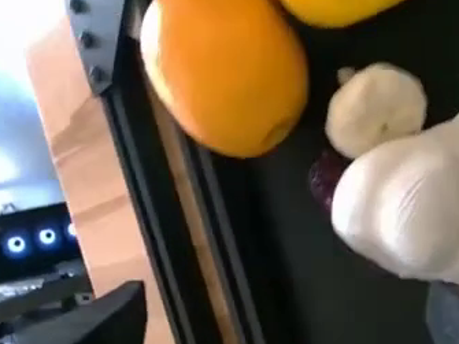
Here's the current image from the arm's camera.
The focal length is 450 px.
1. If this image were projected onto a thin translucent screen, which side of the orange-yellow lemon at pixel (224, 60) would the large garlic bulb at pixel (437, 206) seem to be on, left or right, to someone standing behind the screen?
left
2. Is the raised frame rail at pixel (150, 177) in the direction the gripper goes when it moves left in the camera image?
yes
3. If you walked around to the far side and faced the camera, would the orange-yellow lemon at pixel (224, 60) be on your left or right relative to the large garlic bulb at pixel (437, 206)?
right
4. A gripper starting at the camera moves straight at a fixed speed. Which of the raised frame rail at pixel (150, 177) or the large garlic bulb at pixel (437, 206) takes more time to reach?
the raised frame rail
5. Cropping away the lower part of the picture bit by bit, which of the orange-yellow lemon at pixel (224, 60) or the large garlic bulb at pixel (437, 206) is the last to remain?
the orange-yellow lemon
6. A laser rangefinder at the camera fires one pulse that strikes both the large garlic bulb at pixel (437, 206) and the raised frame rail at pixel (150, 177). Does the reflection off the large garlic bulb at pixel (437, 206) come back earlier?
yes
